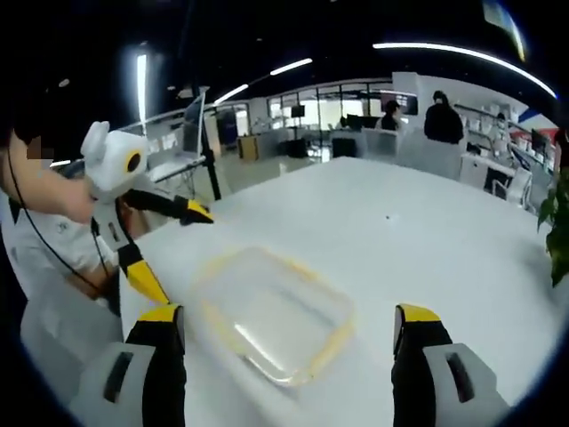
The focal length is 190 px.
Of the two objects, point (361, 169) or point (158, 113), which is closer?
point (361, 169)

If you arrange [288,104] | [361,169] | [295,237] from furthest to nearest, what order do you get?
[288,104]
[361,169]
[295,237]

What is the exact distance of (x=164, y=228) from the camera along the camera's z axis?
0.49 m

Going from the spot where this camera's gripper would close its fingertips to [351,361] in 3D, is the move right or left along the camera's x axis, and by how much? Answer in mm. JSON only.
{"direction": "right", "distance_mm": 62}

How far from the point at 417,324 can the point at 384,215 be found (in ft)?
1.35

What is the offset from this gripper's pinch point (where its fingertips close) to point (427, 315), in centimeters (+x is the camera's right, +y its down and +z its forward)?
(6.7, -0.2, -5.5)

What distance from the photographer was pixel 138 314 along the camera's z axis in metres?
0.22

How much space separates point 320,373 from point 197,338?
165mm

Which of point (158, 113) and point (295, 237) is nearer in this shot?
point (295, 237)

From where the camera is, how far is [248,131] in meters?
5.21

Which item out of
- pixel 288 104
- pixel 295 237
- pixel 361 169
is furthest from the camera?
pixel 288 104

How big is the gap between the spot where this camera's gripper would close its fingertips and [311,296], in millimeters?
143

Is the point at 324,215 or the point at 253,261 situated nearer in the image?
the point at 253,261

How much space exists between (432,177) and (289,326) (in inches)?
36.02

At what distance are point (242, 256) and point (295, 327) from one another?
0.603ft

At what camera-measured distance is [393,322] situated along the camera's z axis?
19.2 centimetres

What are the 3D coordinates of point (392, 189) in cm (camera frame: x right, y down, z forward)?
(37.4, -10.9, 58.9)

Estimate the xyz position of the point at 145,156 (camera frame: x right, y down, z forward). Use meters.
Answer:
(-0.165, -0.074, 0.164)

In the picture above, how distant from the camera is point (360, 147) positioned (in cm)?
349.4

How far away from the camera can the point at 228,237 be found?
1.364 ft

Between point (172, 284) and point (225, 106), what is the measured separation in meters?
5.96

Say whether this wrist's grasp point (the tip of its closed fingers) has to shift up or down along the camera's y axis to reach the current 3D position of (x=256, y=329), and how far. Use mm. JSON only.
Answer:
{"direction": "down", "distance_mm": 89}

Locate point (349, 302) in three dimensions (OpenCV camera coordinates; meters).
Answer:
(0.088, 0.117, 0.236)

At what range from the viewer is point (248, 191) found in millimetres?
682

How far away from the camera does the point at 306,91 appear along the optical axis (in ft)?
15.53

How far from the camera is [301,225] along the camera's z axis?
0.43 m

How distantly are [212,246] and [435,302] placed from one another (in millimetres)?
435
